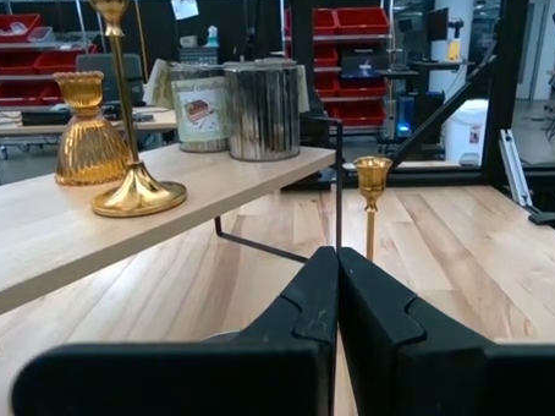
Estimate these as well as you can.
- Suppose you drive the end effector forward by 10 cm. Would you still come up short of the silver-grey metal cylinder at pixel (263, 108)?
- yes
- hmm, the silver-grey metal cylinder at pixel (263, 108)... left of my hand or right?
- Relative to the end effector, the silver-grey metal cylinder at pixel (263, 108) falls on the left.
